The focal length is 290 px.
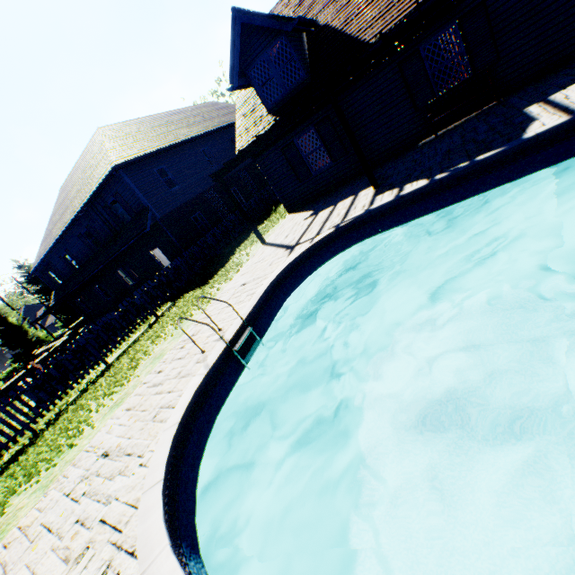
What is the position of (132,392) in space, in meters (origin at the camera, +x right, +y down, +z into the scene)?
(-3.69, 2.49, 6.85)

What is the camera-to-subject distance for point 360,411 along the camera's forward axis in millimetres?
5824

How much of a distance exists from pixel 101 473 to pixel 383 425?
4773mm

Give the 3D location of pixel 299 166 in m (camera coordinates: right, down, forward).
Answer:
(0.52, -5.20, 12.37)

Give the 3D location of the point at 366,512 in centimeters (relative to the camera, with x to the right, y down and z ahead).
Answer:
(119, 340, 434)

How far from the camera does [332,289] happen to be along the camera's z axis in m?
8.36

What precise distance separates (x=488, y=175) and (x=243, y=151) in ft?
22.7

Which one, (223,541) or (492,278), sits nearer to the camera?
(223,541)

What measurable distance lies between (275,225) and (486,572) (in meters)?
12.3

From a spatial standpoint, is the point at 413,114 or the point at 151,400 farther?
the point at 413,114

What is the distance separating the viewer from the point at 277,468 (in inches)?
231

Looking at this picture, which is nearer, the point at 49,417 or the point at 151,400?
the point at 151,400

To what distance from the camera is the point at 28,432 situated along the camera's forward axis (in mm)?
9133

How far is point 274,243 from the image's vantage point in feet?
35.1

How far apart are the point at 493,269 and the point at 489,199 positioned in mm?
1721

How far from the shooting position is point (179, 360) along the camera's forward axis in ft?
21.6

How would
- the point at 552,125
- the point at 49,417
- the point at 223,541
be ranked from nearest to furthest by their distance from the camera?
the point at 223,541
the point at 552,125
the point at 49,417

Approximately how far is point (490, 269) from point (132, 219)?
18.9m

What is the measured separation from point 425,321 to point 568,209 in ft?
11.6

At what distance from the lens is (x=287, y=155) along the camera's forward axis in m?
12.3

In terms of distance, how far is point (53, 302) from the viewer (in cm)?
2814

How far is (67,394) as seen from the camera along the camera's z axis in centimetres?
945

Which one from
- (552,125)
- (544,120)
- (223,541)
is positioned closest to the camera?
(223,541)
